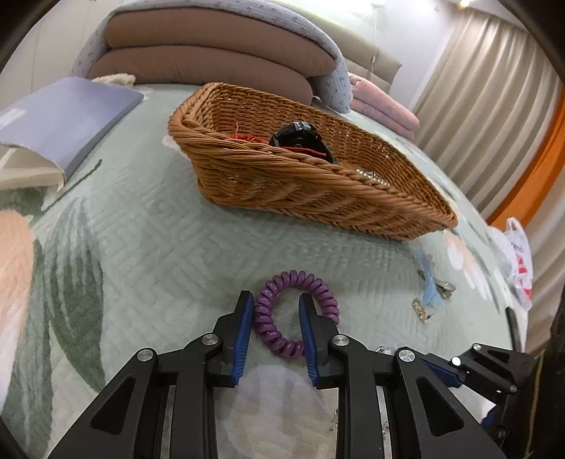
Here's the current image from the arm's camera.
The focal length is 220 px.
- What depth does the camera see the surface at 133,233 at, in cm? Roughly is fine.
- It's 12 centimetres away.
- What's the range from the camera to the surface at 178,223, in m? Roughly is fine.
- About 0.14 metres.
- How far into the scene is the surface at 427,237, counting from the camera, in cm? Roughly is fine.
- 27 centimetres from the camera.
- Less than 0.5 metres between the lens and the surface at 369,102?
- No
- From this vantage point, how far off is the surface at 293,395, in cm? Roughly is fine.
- I'd estimate 9 centimetres.
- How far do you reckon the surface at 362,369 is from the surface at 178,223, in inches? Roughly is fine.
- roughly 5 inches
